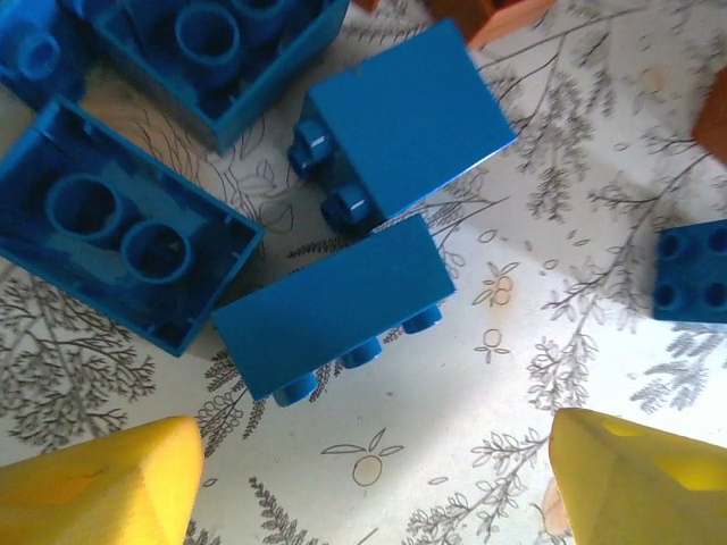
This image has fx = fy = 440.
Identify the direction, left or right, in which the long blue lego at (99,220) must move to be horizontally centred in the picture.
right
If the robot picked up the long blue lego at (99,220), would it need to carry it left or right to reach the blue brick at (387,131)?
right
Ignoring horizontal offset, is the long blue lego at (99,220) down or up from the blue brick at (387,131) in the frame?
down
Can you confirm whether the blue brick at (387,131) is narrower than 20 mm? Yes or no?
No
